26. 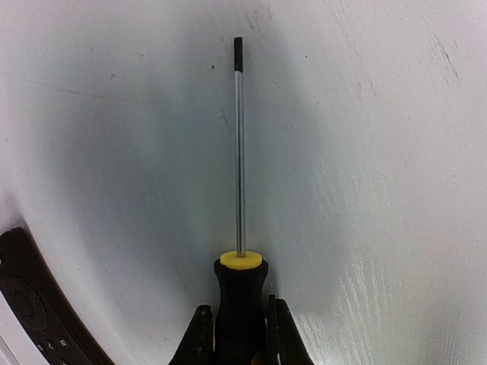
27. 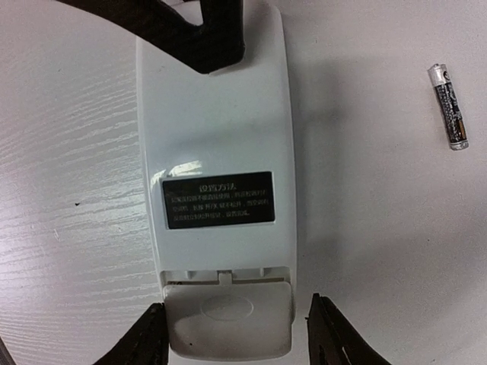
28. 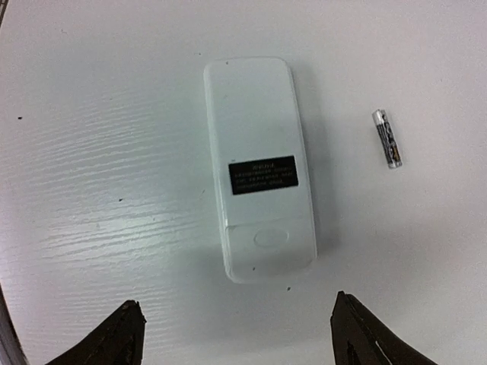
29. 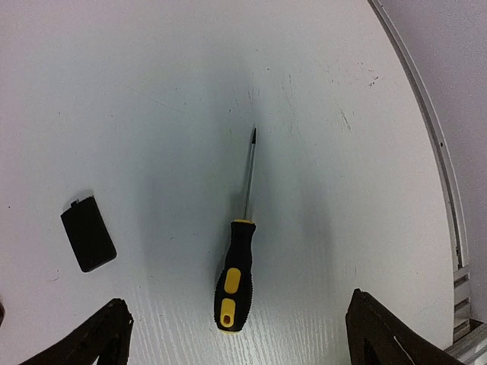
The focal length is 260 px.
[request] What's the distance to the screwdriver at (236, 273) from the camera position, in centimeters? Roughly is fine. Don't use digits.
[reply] Seventeen centimetres.
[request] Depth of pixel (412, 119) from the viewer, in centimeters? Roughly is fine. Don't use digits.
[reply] Twenty-two centimetres.
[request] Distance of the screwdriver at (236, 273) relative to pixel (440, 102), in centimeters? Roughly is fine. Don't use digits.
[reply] Twenty-six centimetres.
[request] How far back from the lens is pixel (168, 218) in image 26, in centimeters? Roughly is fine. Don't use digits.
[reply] Nine centimetres.
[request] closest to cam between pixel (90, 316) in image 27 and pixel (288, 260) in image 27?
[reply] Pixel (288, 260) in image 27.
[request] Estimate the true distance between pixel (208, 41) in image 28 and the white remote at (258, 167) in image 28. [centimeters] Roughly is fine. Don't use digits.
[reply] Ten centimetres.
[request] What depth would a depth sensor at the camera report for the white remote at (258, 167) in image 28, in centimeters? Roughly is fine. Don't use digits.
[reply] Fourteen centimetres.
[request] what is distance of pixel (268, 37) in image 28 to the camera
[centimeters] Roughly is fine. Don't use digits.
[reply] Seventeen centimetres.
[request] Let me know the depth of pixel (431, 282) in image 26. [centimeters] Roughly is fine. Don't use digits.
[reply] Nine centimetres.
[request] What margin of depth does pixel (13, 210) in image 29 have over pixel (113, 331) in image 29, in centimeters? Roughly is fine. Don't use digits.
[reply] Twelve centimetres.
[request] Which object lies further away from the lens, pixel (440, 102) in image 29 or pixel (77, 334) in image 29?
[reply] Pixel (440, 102) in image 29.
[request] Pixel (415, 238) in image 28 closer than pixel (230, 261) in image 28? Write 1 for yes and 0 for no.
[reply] 0
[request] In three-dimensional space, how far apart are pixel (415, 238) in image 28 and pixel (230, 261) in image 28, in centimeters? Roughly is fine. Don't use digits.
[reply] Fourteen centimetres.
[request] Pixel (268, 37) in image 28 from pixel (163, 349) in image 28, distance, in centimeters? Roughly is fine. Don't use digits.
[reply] Twenty-three centimetres.
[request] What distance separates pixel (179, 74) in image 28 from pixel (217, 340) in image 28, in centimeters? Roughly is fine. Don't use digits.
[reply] Eighteen centimetres.
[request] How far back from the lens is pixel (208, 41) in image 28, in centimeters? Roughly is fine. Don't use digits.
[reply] Sixteen centimetres.
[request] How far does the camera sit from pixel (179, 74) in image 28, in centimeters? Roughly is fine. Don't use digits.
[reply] Sixteen centimetres.
